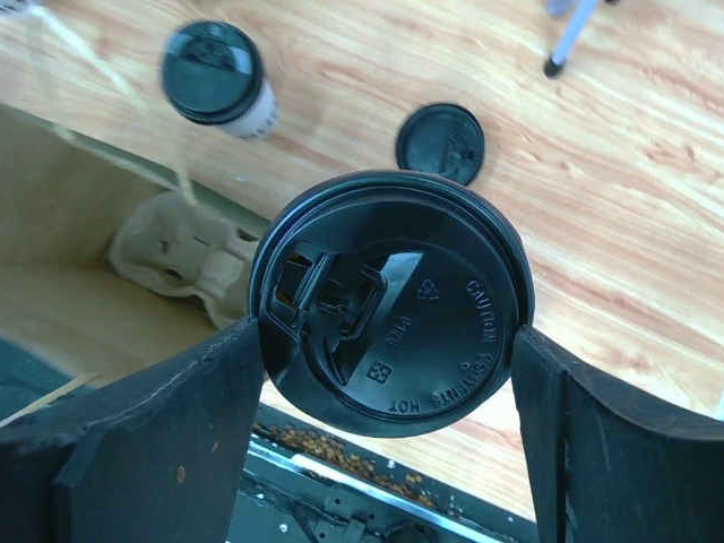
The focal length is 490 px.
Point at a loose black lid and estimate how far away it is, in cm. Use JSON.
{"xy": [440, 141], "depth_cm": 50.3}
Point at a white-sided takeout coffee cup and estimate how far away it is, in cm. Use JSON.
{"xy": [214, 74], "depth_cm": 41.2}
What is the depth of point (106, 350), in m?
0.298
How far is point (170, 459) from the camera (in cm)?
8.8
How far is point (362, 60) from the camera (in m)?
0.532
